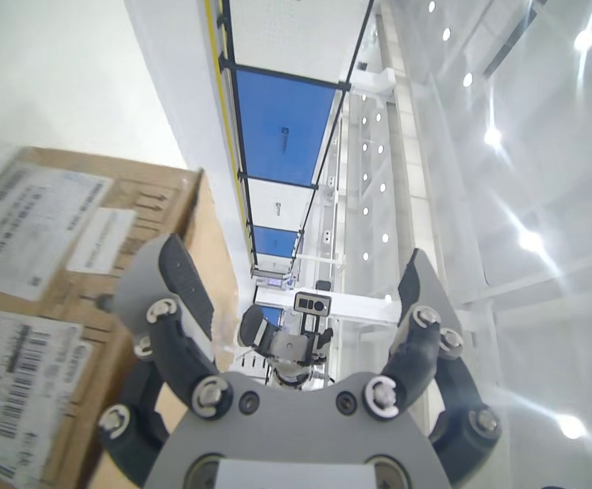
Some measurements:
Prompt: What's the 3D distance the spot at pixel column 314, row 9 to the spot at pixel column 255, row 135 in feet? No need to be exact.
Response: about 4 feet

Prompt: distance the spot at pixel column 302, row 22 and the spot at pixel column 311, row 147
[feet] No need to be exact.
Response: about 4 feet

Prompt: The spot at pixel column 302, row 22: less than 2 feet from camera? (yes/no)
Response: no

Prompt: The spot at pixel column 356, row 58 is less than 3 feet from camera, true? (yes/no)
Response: no

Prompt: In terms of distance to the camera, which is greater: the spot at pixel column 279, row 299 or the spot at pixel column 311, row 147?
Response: the spot at pixel column 279, row 299

